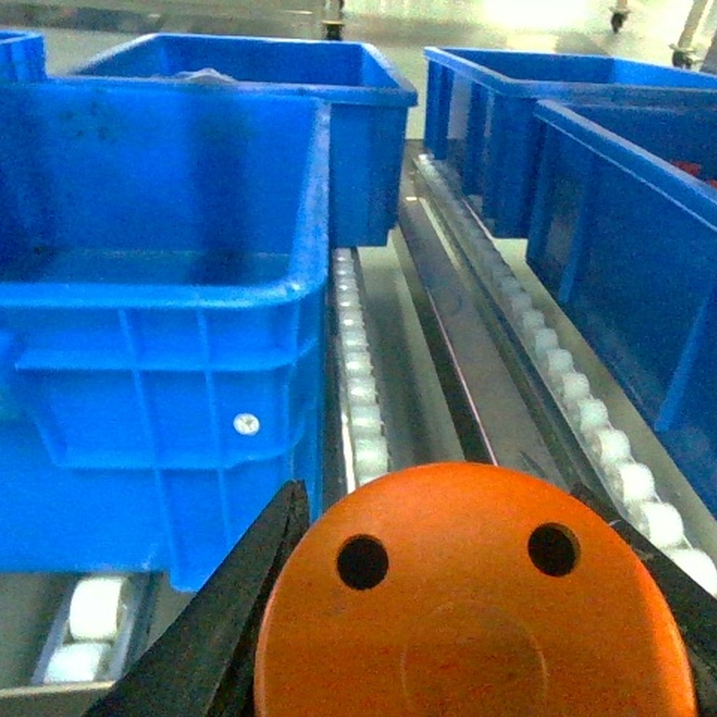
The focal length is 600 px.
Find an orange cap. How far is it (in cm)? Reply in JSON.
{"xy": [459, 589], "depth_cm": 6.3}
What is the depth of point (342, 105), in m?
0.582
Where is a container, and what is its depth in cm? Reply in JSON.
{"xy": [106, 247], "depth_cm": 61.4}
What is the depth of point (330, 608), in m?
0.069
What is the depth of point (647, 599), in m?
0.066
